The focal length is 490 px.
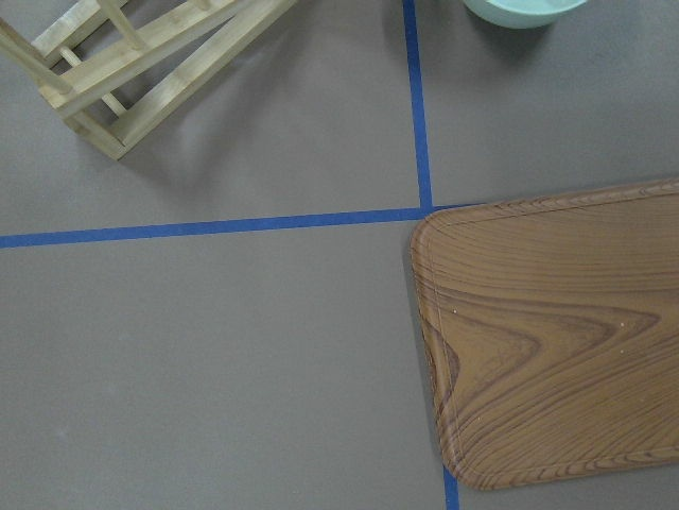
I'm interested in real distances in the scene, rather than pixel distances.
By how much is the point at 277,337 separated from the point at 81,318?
0.16 metres

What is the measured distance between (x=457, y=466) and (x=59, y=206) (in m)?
0.38

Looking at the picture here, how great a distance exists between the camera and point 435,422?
38.6 centimetres

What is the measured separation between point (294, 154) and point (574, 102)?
24.0 centimetres

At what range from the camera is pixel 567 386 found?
1.241 feet

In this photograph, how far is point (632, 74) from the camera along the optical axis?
416mm

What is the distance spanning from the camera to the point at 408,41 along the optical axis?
1.389ft

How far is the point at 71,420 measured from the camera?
392 millimetres

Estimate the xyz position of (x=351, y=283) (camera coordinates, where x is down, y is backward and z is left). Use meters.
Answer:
(0.020, -0.401, -0.010)

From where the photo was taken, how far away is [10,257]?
0.41 metres

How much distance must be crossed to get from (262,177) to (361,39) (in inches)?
5.78

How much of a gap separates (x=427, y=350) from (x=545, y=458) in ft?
0.39

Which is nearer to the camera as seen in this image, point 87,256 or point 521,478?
point 521,478

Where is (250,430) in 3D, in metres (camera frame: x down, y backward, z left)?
(0.136, -0.389, 0.070)

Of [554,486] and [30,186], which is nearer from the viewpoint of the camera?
[554,486]

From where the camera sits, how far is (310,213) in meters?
0.41

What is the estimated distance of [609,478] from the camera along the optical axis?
0.38 meters

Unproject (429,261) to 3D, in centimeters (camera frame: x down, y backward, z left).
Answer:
(0.3, -39.2, -7.1)

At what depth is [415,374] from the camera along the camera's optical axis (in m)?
0.39

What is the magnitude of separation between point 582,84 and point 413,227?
190mm
